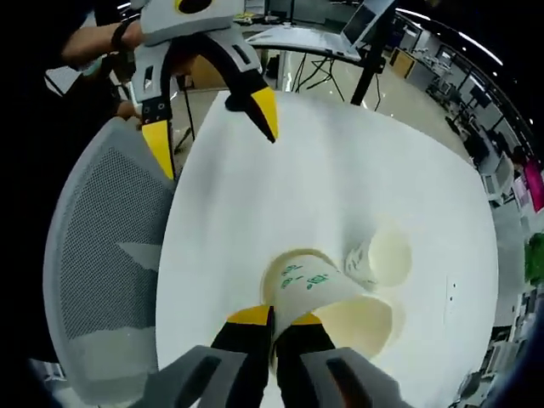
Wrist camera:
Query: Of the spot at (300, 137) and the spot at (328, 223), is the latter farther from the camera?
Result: No
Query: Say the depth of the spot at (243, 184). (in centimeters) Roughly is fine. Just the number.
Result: 28
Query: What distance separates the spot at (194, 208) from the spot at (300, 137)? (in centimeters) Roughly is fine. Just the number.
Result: 24
